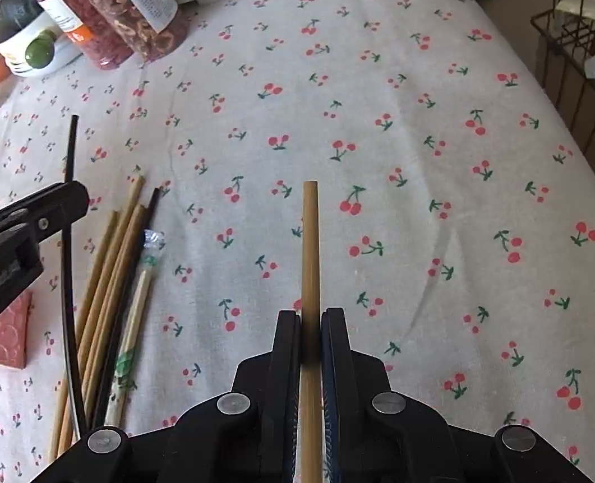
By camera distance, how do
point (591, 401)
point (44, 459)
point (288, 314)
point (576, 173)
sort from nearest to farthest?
point (288, 314)
point (591, 401)
point (576, 173)
point (44, 459)

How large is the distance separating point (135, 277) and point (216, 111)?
0.422ft

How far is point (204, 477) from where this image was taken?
0.059m

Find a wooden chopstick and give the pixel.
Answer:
(310, 236)

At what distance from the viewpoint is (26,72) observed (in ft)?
1.186

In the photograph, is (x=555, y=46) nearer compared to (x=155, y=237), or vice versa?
(x=155, y=237)

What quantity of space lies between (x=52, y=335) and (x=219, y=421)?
25.0 centimetres

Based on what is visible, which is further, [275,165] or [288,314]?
[275,165]

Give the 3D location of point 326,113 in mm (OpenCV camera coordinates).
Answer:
(18, -81, 253)

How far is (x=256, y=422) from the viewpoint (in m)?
0.077

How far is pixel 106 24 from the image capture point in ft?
1.013

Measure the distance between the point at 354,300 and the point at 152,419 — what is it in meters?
0.135

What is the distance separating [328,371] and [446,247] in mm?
129

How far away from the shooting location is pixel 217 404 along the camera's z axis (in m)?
0.078

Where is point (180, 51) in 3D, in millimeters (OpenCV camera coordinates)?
(-103, -163, 324)

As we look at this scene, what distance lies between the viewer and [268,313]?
8.59 inches

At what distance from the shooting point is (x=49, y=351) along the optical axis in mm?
255

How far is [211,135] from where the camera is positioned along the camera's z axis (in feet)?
0.907
